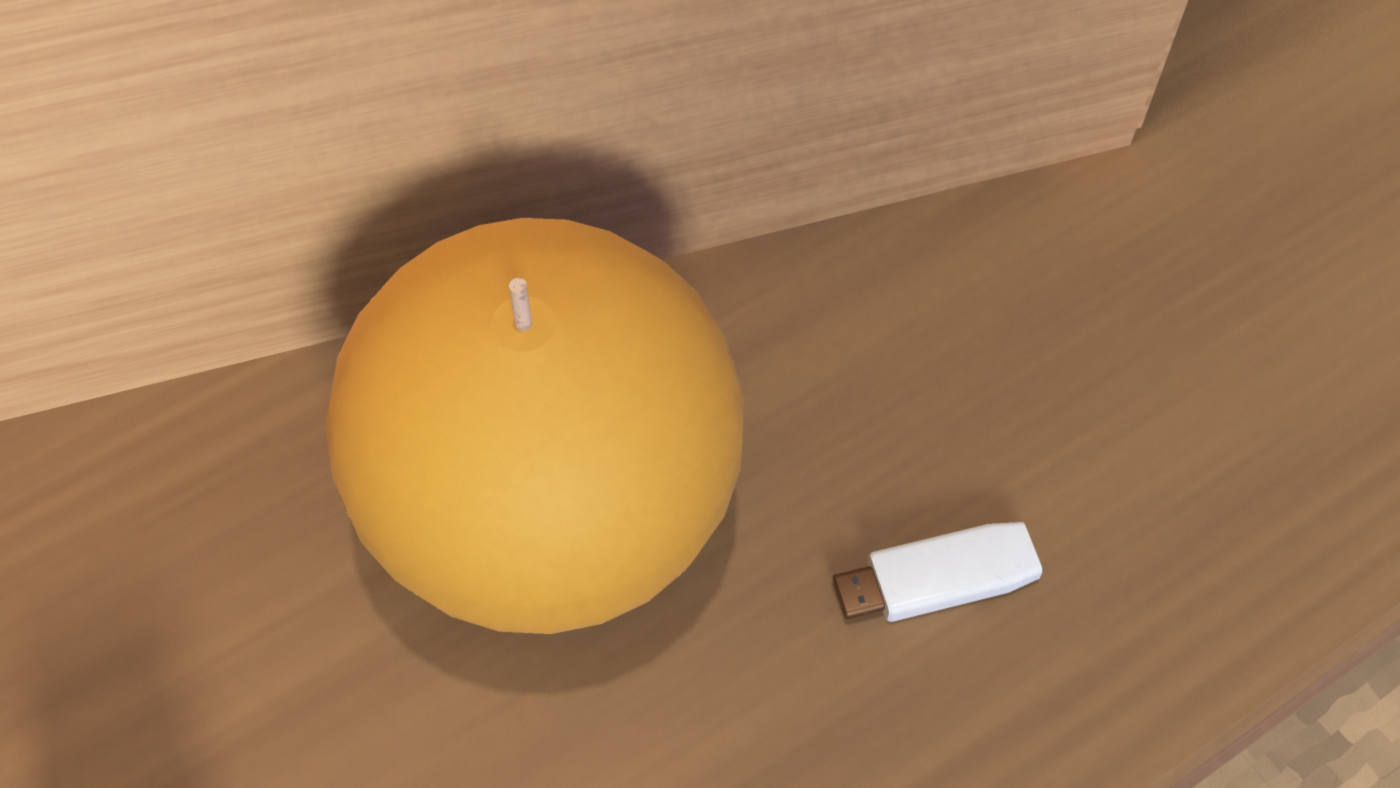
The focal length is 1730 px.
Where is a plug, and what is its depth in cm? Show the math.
Pixel: (940, 572)
Edges: (838, 597), (1033, 549)
Size in pixels = sqrt((1033 - 838)^2 + (597 - 549)^2) = 201 px
Physical size ≈ 3.5 cm
Distance = focal length * physical size / size in pixels = 1730 * 3.5 / 201 = 30.1 cm
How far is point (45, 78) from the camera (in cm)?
24.7
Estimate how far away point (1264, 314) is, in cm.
32.9
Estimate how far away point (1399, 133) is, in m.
0.351
